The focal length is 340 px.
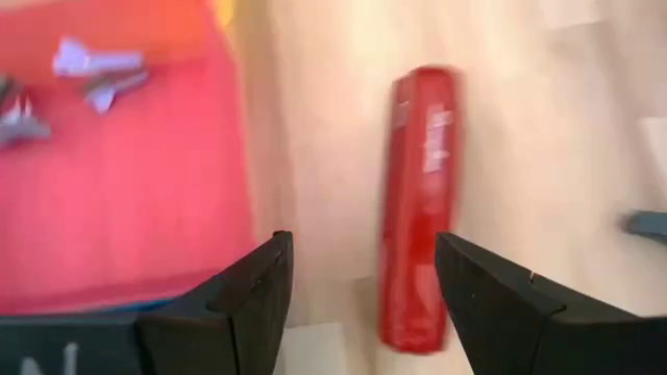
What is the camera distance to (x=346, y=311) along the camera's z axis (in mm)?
228

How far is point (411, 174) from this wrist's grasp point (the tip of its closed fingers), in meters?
0.088

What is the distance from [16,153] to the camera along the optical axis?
0.259 meters

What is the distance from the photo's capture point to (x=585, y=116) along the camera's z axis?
0.240 metres

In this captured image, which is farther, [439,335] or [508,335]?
[439,335]

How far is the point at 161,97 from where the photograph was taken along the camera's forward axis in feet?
0.854

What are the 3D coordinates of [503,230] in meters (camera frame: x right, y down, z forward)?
(0.115, 0.027, 0.231)

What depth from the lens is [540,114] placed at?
242mm

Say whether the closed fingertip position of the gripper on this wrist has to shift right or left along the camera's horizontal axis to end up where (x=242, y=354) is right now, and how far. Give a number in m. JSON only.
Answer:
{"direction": "left", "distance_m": 0.028}

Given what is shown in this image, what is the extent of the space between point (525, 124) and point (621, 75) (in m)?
0.080

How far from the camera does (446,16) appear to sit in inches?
10.14

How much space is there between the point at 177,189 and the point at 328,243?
11.9 centimetres

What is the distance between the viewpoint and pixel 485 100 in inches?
9.67

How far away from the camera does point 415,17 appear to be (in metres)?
0.259

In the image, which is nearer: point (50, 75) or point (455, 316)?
point (455, 316)

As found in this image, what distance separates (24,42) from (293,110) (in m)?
0.186

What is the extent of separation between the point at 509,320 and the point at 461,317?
0.070 ft

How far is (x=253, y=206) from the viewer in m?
0.243

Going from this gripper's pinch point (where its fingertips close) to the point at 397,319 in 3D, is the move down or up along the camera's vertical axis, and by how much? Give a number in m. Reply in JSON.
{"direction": "down", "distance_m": 0.051}

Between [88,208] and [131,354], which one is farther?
[88,208]

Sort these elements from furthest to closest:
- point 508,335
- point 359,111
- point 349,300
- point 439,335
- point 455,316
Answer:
1. point 359,111
2. point 349,300
3. point 439,335
4. point 455,316
5. point 508,335

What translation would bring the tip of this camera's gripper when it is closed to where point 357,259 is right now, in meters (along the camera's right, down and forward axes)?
(0.005, 0.029, 0.124)

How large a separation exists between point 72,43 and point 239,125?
122 mm

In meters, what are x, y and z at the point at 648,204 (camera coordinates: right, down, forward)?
(0.213, 0.009, 0.228)

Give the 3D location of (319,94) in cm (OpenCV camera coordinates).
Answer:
(-1.3, -7.3, 25.4)

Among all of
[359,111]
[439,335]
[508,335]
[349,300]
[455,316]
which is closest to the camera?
[508,335]

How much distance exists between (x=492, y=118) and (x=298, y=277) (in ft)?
0.589
